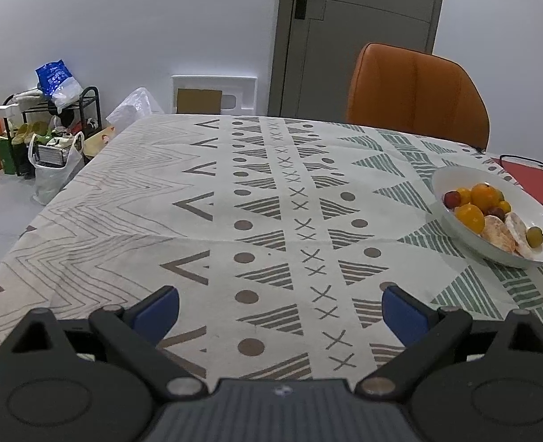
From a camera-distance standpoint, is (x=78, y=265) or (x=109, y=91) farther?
(x=109, y=91)

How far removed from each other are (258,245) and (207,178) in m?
0.13

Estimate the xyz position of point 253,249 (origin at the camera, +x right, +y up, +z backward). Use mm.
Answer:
(-17, -26, -309)

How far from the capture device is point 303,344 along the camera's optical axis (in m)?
0.23

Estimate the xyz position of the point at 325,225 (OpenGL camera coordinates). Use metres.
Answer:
(0.057, -0.005, -0.347)

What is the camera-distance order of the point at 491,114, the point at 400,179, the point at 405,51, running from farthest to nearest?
the point at 491,114
the point at 405,51
the point at 400,179

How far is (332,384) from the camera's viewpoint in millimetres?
61

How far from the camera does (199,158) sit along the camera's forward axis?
1.448 feet

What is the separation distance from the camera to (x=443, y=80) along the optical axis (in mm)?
812

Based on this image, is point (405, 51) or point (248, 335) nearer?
point (248, 335)

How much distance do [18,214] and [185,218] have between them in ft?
5.54

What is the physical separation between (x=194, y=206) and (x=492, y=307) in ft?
1.05

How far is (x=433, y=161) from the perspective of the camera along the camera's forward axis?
513 mm

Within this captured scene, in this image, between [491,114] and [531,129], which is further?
[491,114]

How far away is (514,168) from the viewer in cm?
57.8

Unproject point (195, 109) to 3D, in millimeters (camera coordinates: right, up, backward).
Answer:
(-415, 597, -1690)

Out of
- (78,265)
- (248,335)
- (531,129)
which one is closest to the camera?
(248,335)

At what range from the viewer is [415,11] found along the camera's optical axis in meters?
1.43

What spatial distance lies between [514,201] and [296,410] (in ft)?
1.60

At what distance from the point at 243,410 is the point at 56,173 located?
176.1 centimetres

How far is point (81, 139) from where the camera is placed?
146.7cm

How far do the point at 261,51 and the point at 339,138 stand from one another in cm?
130.0

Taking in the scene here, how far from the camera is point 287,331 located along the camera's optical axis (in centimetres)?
23.6
